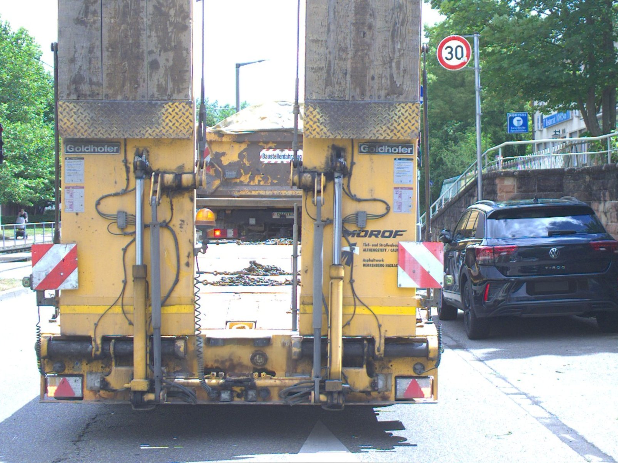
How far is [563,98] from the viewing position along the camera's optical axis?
25.3 metres

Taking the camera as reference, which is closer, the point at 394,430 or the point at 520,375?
the point at 394,430

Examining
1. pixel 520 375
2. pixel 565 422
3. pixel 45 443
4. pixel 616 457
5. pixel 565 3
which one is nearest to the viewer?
pixel 616 457

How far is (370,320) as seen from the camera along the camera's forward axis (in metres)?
8.22

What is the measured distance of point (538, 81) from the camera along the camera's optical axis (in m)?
24.9

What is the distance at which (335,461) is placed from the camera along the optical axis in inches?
313

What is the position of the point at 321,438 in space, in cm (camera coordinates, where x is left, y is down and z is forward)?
(-9, 136, 874)

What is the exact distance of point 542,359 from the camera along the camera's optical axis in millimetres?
13093

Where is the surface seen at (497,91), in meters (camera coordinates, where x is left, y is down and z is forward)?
(-3.73, -2.76, 26.17)

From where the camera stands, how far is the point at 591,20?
24.7m

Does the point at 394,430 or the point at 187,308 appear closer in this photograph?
the point at 187,308

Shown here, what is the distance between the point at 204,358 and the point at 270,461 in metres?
0.77

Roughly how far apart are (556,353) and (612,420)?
4140 millimetres

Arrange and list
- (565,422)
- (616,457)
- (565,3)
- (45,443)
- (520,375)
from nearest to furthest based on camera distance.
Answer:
1. (616,457)
2. (45,443)
3. (565,422)
4. (520,375)
5. (565,3)

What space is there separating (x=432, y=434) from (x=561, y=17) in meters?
18.8

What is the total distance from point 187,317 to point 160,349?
256 millimetres

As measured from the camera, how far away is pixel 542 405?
33.6 ft

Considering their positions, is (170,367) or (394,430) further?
(394,430)

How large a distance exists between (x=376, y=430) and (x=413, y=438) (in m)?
0.33

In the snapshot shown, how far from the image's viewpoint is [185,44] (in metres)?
8.06

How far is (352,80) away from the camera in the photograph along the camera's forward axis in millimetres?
8123

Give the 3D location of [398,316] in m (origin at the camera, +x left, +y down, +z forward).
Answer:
(-0.55, 0.52, 8.21)

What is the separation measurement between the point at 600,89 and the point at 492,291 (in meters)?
11.7
